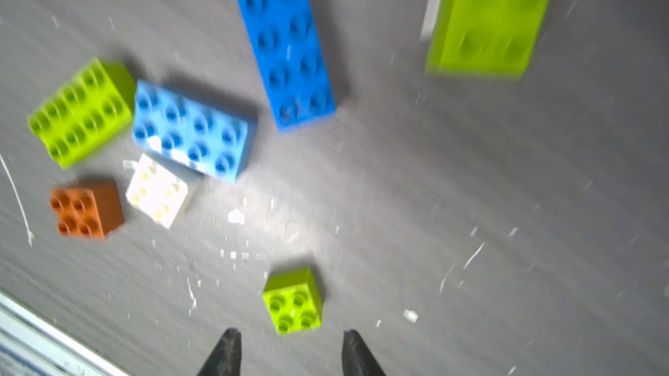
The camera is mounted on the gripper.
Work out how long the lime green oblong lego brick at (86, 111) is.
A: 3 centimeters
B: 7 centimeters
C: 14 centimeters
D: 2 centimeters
B
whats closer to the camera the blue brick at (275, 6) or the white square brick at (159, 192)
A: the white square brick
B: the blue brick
B
